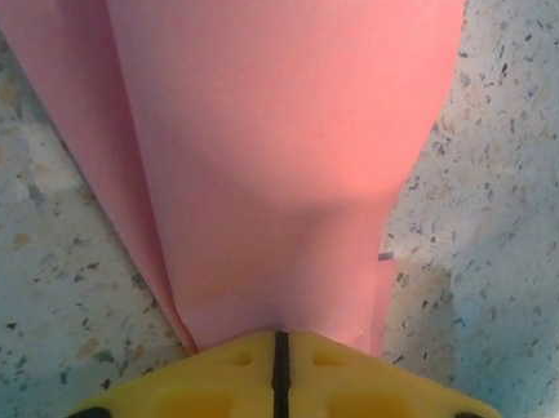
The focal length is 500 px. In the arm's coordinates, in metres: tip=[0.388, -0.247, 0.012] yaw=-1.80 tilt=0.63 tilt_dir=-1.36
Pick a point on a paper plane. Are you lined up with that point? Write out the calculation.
Paper plane: at (275, 94)
Where the gripper would land if lowered vertically: (274, 349)
Error right in the picture ≈ -0.006 m
Error up in the picture ≈ 0.049 m
Picture right, in the arm's axes = (cos(yaw), sin(yaw)) = (cos(-1.80), sin(-1.80)) = (-0.227, -0.974)
Picture up, in the arm's axes = (-sin(yaw), cos(yaw)) = (0.974, -0.227)
Move = error right * picture right + error up * picture up = -0.006 * (-0.227, -0.974) + 0.049 * (0.974, -0.227) = (0.049, -0.005) m
New position = tip + move = (0.388, -0.247) + (0.049, -0.005) = (0.437, -0.252) m
Length of the move = sqrt(0.049^2 + (-0.005)^2) = 0.049 m
Lined up (within 0.02 m)? 0.049 >= 0.02, so no
